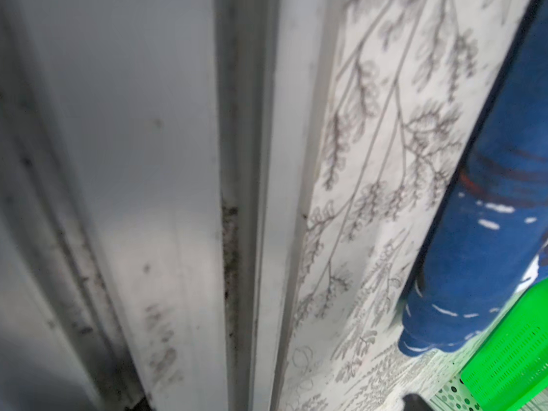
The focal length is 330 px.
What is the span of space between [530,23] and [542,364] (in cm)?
61.7

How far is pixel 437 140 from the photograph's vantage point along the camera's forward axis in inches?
3.75

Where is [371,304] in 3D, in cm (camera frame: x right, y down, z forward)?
(4.2, 4.0, 13.9)

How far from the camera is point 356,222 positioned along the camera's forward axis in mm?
94

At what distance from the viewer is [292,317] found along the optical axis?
10.3 cm

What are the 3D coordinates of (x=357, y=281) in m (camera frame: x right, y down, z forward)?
(0.031, 0.026, 0.118)

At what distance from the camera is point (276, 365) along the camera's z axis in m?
0.117

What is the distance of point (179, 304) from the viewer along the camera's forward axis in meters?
0.069

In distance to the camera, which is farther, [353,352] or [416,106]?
[353,352]

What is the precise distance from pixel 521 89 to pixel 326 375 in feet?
0.438

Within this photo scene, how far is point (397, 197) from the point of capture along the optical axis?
0.100 m

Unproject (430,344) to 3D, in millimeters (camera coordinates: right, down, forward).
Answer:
(71, 59, 146)

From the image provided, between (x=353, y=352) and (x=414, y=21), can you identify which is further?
(x=353, y=352)

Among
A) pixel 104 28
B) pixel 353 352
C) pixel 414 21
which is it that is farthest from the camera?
pixel 353 352

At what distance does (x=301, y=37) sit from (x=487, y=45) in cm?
6.0

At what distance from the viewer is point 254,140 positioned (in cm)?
6.0

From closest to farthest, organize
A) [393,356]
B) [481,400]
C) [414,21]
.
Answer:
[414,21] < [393,356] < [481,400]

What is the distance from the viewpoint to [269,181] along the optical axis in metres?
0.065

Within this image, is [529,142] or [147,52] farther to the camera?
[529,142]

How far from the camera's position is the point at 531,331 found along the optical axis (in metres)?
0.519

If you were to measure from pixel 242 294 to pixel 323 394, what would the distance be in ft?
0.393

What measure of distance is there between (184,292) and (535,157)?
99mm

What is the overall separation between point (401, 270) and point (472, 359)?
677 millimetres
